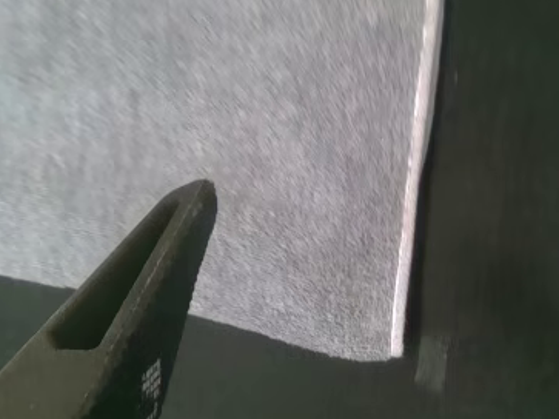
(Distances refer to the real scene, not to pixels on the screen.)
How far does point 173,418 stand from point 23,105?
0.627 ft

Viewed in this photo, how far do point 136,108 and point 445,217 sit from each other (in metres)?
0.162

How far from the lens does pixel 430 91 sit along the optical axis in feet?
0.706

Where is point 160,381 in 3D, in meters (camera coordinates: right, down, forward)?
(-0.022, 0.033, 0.098)

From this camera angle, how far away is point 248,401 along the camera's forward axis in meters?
0.280

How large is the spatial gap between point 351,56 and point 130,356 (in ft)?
0.573

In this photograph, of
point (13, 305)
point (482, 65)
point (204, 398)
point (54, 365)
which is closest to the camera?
point (54, 365)

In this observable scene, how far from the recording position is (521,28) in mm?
201

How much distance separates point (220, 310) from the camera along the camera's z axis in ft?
0.894

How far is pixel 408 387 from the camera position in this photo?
24.4cm

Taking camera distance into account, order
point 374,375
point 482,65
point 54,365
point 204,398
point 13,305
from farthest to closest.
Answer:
point 13,305 → point 204,398 → point 374,375 → point 482,65 → point 54,365

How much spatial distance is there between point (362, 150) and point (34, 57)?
17.7 cm

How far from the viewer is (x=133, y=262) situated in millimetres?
101

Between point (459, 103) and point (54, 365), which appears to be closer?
point (54, 365)

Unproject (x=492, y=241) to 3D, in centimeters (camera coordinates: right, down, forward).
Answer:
(9.8, 1.4, 21.8)

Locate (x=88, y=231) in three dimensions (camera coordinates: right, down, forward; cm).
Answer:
(-10.2, 1.2, 28.9)

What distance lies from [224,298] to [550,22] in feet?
0.664

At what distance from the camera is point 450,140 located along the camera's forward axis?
0.219 meters

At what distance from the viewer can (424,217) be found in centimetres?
22.8

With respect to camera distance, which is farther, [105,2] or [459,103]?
[105,2]

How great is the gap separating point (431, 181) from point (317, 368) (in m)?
0.115

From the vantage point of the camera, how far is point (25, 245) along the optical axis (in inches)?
12.13

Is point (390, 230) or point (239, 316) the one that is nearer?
point (390, 230)
